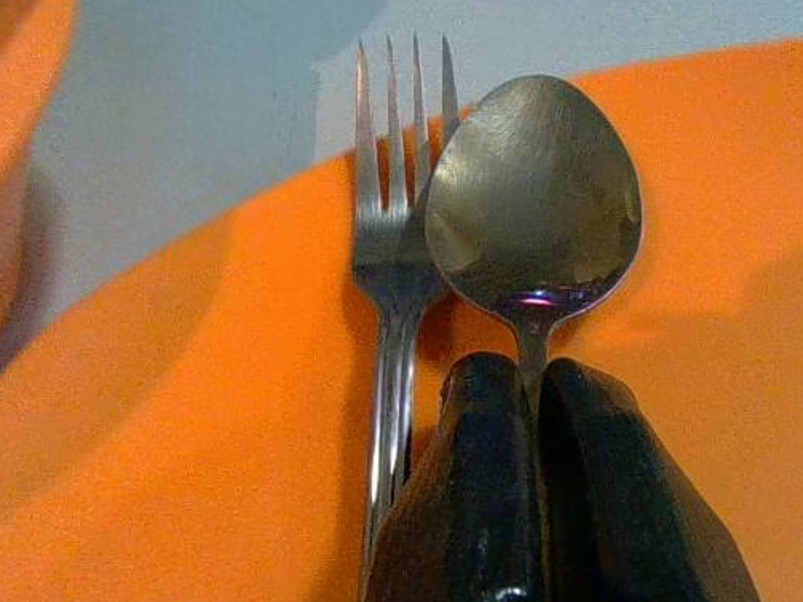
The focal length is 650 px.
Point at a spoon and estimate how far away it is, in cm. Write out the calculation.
Pixel: (534, 208)
Edge pixels: (432, 176), (612, 289)
Span in the image = sqrt((612 - 432)**2 + (289 - 176)**2) = 213 px
Real span ~ 4.0 cm
Depth = focal length * real span / span in the image = 650 * 4.0 / 213 = 12.2 cm
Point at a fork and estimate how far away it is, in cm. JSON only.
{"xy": [396, 272], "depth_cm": 12.0}
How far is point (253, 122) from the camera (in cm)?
17.8
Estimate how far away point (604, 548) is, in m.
0.06
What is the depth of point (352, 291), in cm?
12.2
